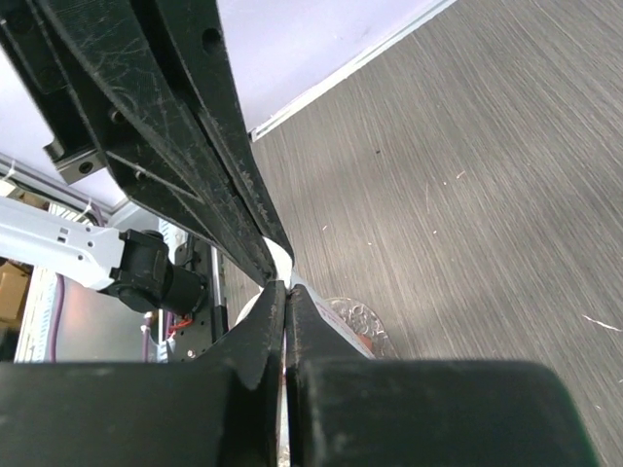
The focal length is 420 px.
Along the camera's viewing axis, pixel (504, 251) is 38.8 cm out.
From the lens, pixel (444, 47) is about 52.8 cm away.
The picture puts pixel (10, 306) at a depth of 245.7 cm.
The picture puts pixel (17, 297) at a depth of 249.7 cm.
From where the picture was taken, pixel (227, 112) is about 13.5 cm away.
Looking through the camera, pixel (170, 322) is about 59.9 cm away.
The range from the camera to pixel (395, 96) is 54.0 cm.
